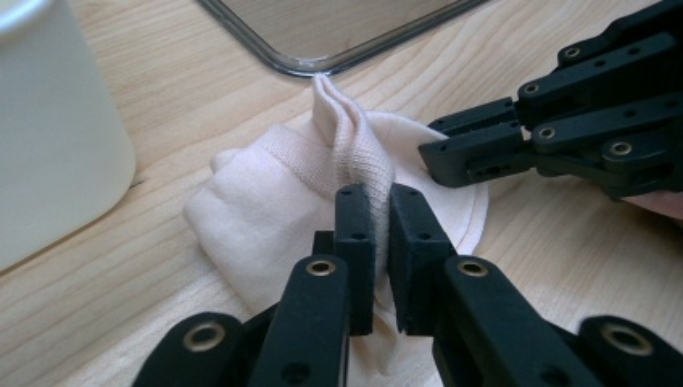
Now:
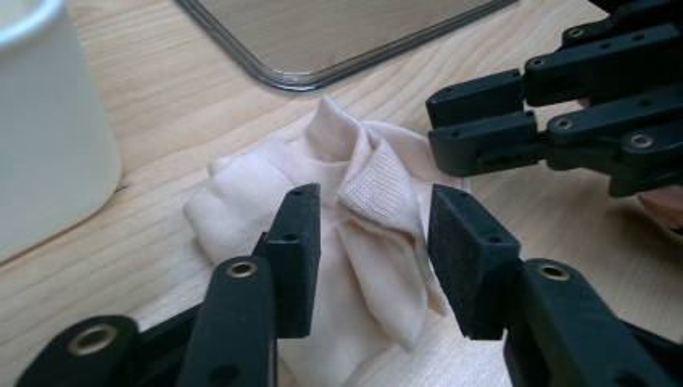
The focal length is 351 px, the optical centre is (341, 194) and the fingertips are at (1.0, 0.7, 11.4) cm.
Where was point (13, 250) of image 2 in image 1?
[34, 248]
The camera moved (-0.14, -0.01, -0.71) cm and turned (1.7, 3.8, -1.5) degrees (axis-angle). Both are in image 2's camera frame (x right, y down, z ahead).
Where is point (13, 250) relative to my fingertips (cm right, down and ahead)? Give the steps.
Match in image 1: (34, 248)
Lens distortion: small
With the camera's turn undone = (34, 248) rotated by (-1.7, -3.8, 1.5) degrees = (-13, 254)
Shift in x = -13 - 13 = -26 px
Pixels from centre = -13 - 341 = -354 px
Depth = (focal length * move right - pixels from centre * move ahead) / shift = (351 * (-0.14) - (-354) * (-0.71)) / (-26) = (-49.14 - 251.34) / (-26) = -300.48 / (-26) = 11.6 cm
Right of the camera ≈ -11.0 cm
Down from the camera ≈ 1.9 cm
Offset = (right, down, depth) - fingertips = (-11.0, 1.9, 11.6) - (1.0, 0.7, 11.4) = (-12.0, 1.2, 0.2) cm
Would closing now pinch that exact spot? no
